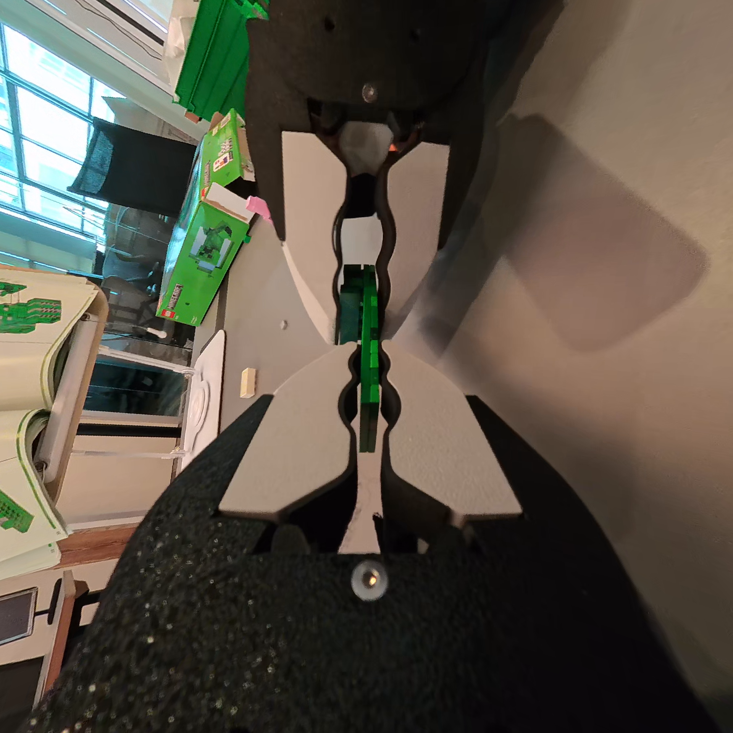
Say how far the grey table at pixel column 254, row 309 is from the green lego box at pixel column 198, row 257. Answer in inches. About 7.6 in.
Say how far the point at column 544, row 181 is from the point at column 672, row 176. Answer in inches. About 1.8 in.
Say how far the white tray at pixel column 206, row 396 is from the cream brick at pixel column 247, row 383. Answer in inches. About 6.5 in.
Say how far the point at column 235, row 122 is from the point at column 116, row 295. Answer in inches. About 135.4 in.
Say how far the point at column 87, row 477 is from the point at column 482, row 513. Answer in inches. About 157.8 in.
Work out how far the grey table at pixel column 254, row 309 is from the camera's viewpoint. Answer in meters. The depth is 0.411 m.
